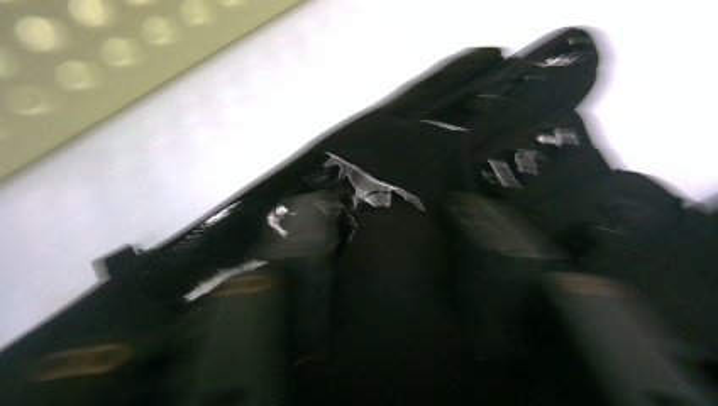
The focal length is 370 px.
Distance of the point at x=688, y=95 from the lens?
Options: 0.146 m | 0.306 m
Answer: 0.146 m
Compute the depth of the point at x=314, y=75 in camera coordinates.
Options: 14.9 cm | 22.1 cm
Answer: 14.9 cm
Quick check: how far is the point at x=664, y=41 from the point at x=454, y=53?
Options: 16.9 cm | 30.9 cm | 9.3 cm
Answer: 9.3 cm
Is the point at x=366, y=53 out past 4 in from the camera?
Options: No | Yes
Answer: Yes
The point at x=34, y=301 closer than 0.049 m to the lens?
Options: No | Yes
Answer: No
